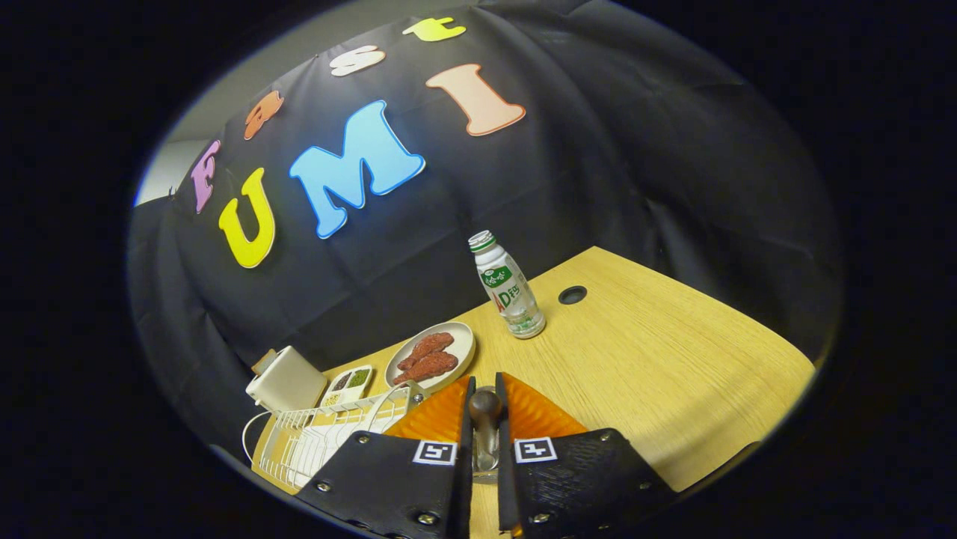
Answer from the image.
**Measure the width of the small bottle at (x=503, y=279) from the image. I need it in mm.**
About 57 mm

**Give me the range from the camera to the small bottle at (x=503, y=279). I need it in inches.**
About 12.9 in

